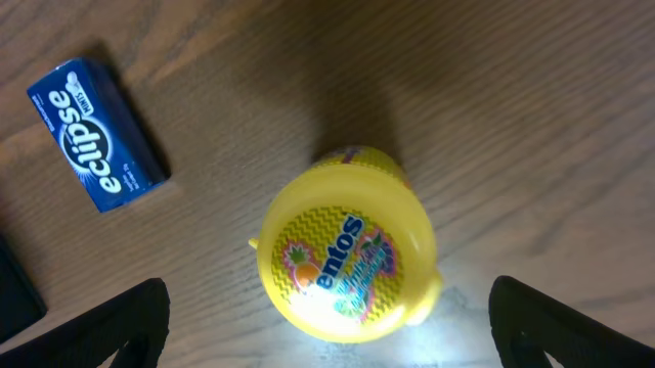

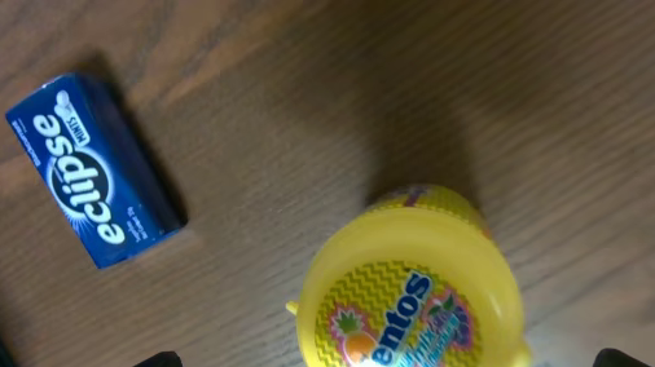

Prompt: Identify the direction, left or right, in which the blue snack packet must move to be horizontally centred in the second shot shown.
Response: right

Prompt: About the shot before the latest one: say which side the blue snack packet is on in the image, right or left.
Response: left

